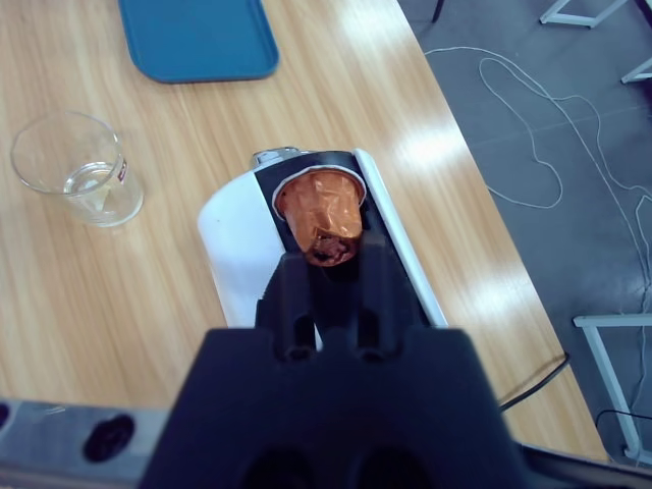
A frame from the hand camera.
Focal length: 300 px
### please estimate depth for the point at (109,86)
Approx. 32 cm

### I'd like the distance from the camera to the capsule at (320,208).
Approx. 11 cm

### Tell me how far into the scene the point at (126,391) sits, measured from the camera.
Approx. 27 cm

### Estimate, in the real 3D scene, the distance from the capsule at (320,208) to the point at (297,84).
Approx. 37 cm

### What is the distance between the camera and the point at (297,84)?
Approx. 40 cm

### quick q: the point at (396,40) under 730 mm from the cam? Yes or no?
Yes

